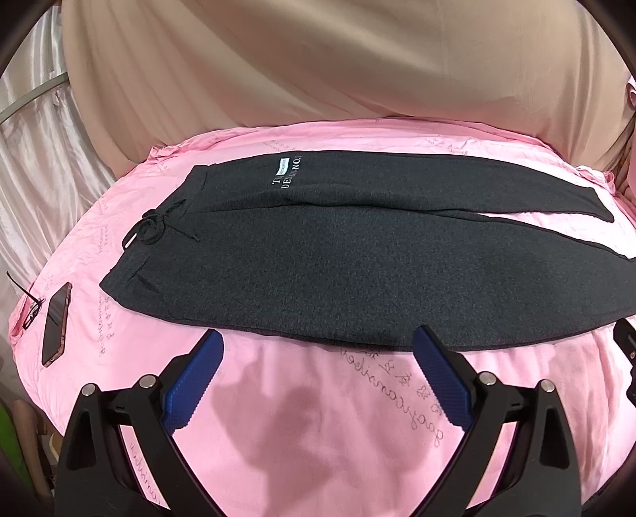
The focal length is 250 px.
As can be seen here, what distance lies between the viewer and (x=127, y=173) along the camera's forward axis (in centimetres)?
56.9

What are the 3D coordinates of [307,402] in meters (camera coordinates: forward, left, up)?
(0.172, 0.006, -0.109)

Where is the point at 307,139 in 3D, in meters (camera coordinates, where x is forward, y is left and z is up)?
(0.448, 0.017, 0.255)

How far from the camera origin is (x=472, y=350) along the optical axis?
6.48 inches

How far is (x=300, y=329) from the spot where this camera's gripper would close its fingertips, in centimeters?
7.3

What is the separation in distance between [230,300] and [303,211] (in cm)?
13.5

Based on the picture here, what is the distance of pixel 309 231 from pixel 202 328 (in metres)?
0.156

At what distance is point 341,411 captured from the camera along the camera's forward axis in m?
0.163

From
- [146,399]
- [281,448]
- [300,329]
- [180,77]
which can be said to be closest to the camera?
[146,399]

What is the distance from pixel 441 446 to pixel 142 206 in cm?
61.1

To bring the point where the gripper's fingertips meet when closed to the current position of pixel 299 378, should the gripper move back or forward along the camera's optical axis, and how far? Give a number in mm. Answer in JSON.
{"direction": "forward", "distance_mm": 55}

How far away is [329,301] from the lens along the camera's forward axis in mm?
213

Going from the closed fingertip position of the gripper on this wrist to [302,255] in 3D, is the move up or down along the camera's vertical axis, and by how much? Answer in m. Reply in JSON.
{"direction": "up", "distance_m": 0.044}

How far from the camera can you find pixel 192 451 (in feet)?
0.484

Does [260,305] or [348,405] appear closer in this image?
[348,405]

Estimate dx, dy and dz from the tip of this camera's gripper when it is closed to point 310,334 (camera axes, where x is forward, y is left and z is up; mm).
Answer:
(65, 4, -22)

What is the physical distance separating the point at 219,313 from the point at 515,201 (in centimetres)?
38.9

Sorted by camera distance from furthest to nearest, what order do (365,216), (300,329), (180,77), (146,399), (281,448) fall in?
(180,77)
(365,216)
(300,329)
(281,448)
(146,399)

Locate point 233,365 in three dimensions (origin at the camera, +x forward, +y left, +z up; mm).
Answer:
(200, 74, -91)

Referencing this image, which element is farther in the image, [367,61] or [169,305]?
[367,61]

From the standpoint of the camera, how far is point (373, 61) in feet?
1.000

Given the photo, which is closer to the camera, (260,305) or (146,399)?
(146,399)

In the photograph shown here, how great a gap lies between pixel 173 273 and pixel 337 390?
0.738 ft

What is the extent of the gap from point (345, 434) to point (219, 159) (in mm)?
542

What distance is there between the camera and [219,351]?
0.108 meters

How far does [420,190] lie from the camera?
272 millimetres

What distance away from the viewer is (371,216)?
264mm
